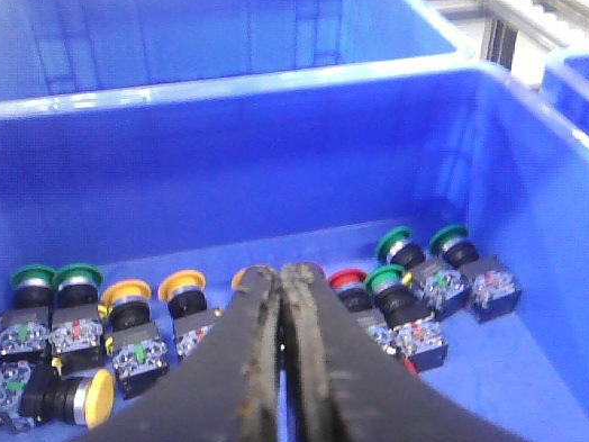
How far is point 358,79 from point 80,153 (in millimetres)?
215

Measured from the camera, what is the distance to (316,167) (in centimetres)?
45.8

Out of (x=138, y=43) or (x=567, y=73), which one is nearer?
(x=567, y=73)

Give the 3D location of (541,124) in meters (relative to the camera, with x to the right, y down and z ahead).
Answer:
(0.175, -0.069, 0.398)

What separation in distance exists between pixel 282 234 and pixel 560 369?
237 mm

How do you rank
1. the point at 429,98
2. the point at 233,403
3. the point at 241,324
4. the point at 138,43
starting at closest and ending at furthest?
the point at 233,403
the point at 241,324
the point at 429,98
the point at 138,43

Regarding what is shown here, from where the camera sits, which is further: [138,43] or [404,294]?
[138,43]

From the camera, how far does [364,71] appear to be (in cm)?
43.2

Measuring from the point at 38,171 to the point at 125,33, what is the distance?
0.302 metres

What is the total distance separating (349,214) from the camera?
1.659ft

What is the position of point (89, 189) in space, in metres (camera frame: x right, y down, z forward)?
(-0.157, -0.024, 0.421)

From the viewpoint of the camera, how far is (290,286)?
0.110 metres

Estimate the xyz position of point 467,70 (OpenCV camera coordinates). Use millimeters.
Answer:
(138, -121, 441)

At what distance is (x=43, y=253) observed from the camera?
0.447 meters

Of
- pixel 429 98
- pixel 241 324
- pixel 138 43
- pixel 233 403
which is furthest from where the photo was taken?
pixel 138 43

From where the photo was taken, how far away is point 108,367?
1.321ft

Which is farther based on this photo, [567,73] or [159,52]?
[159,52]

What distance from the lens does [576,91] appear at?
43.7 centimetres

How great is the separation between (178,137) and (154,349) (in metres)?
0.153

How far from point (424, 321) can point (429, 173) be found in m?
0.144

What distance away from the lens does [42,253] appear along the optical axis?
44.7 cm

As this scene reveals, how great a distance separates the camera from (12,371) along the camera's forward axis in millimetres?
374

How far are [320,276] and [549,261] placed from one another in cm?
34.9
